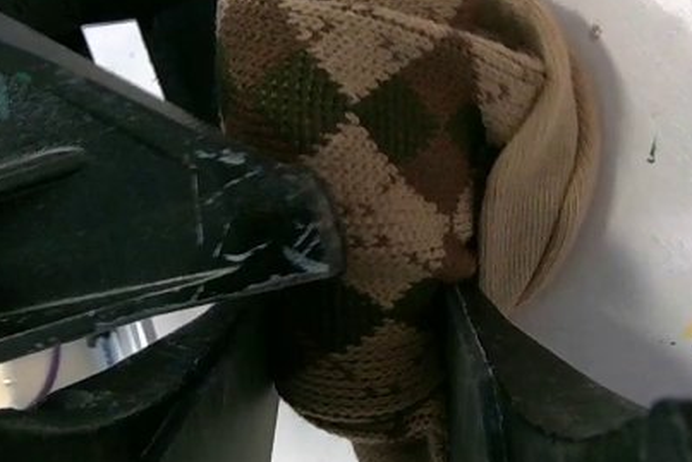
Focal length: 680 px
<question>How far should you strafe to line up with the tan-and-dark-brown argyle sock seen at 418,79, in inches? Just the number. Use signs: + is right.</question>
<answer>+0.4</answer>
